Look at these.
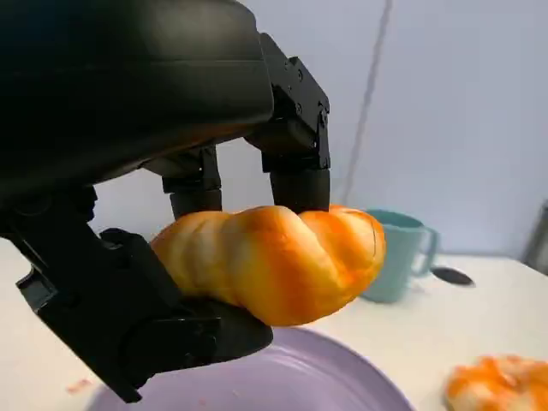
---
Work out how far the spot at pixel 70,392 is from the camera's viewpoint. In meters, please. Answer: 0.217 m
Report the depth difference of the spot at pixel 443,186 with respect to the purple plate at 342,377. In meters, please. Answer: 0.272 m
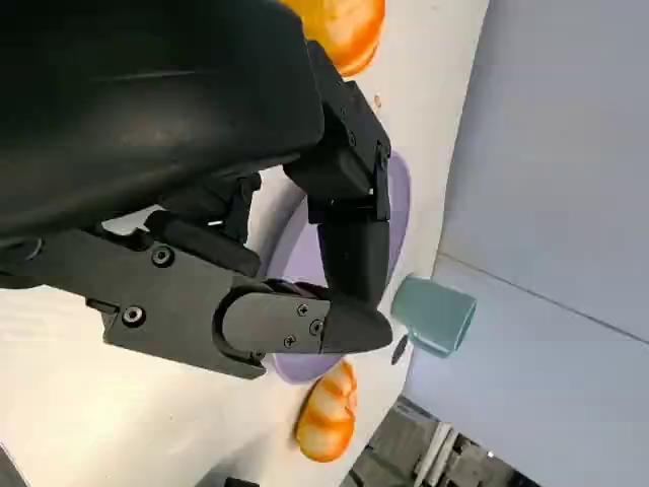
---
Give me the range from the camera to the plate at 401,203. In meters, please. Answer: 0.360 m
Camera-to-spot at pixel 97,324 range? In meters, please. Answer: 0.172 m
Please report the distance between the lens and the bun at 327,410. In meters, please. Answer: 0.405 m
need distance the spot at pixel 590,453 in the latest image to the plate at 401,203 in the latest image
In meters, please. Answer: 0.549 m
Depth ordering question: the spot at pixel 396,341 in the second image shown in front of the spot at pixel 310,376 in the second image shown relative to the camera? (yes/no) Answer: no
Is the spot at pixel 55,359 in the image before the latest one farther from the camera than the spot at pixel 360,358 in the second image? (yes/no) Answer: no
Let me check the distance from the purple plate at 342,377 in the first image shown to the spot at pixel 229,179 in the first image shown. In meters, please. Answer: 0.287 m
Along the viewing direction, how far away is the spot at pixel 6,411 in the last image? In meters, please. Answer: 0.151 m
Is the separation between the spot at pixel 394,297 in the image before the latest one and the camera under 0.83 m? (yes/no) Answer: yes
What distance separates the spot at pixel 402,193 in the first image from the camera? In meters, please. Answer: 0.517 m
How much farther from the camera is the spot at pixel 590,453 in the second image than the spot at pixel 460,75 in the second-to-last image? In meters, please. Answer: 0.147 m
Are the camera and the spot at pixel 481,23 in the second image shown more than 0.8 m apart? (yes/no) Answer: no
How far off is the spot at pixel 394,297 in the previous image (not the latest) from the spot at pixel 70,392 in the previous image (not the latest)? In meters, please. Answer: 0.322 m
